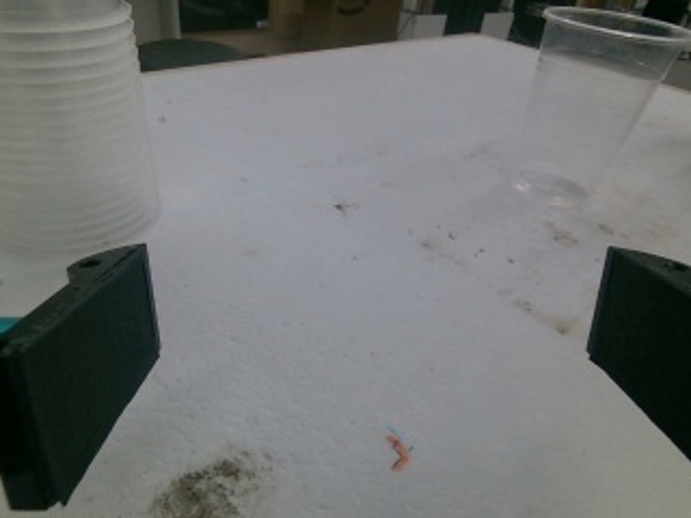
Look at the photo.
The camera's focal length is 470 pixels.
1. depth check: pixel (333, 65) vs pixel (491, 311), which is farther
It's pixel (333, 65).
2. What's the 3D distance pixel (251, 465) to pixel (268, 39)?
I'd say 114.1 inches.
3. Please estimate how far pixel (340, 294) lies from pixel (394, 85).
Looks like 11.7 inches.
